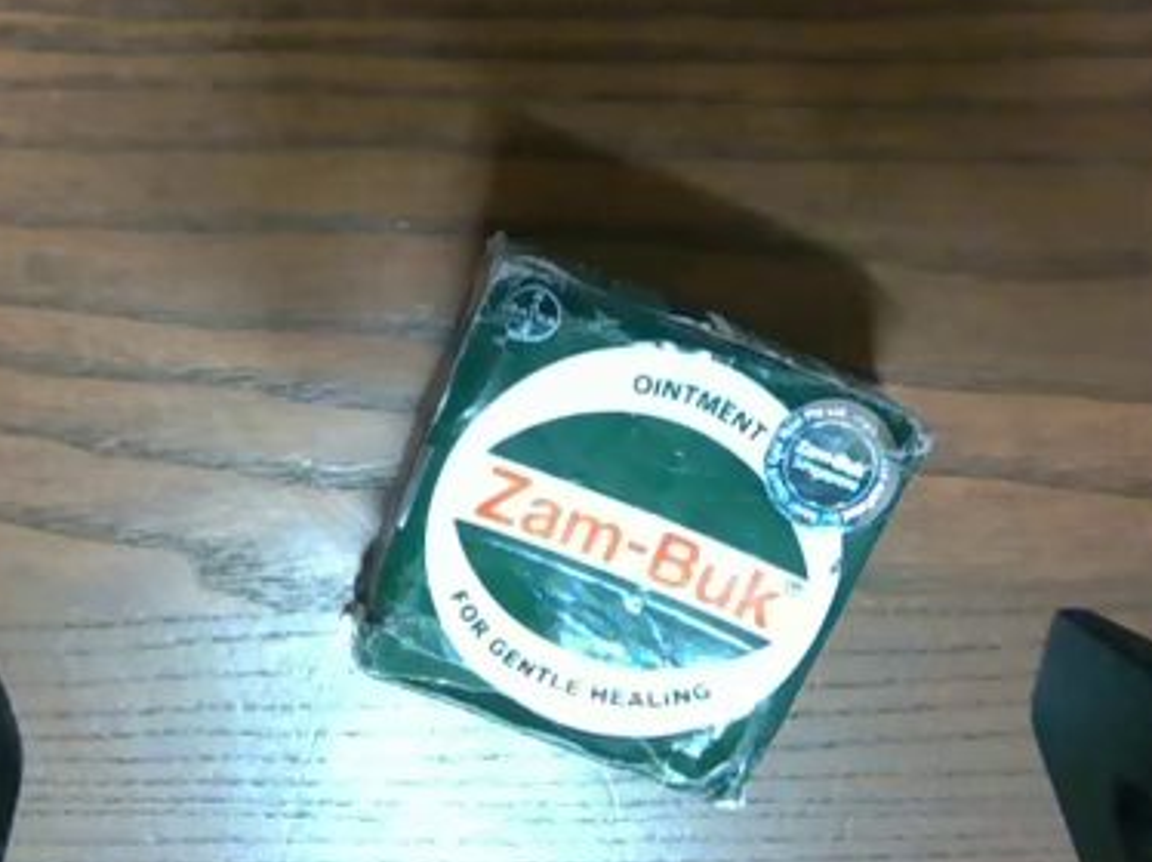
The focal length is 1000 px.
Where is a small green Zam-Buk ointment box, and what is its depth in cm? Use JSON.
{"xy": [639, 555], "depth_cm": 13.6}
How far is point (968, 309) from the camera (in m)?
0.15
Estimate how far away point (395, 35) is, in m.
0.15
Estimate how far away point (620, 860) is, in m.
0.17
